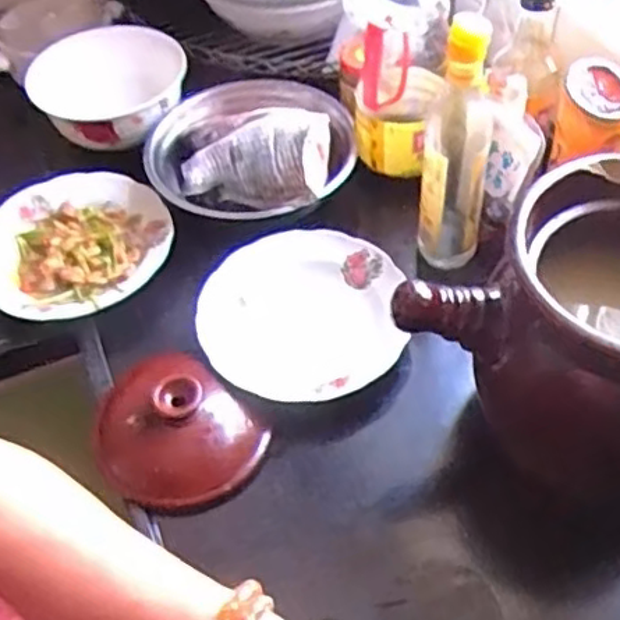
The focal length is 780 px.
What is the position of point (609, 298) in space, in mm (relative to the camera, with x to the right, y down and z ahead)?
(253, -9, 650)

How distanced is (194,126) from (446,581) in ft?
1.907

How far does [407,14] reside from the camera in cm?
94.0

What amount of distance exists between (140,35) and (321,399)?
1.883 feet

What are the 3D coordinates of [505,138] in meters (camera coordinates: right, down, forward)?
(0.187, -0.164, 0.736)

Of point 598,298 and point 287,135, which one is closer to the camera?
point 598,298

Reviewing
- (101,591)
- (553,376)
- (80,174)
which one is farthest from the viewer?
(80,174)

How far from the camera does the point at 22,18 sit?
1.073 meters

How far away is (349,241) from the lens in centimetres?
78.7

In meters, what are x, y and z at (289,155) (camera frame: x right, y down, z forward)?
(-0.022, -0.161, 0.805)

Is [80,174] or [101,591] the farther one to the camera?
[80,174]

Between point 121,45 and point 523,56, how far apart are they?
513 mm

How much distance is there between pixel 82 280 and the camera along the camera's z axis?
0.807 meters

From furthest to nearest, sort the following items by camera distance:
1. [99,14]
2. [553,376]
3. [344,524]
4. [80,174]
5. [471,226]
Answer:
[99,14]
[80,174]
[471,226]
[344,524]
[553,376]

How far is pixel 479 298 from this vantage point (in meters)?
0.569

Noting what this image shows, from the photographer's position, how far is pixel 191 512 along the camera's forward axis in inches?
25.72

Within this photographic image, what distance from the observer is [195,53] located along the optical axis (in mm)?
1023

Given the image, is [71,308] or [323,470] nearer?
[323,470]

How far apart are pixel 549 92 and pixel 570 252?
0.196 metres

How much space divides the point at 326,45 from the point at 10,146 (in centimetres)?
47.1

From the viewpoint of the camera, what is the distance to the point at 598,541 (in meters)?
0.646

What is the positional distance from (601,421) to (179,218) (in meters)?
0.459

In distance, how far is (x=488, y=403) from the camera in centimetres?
60.3
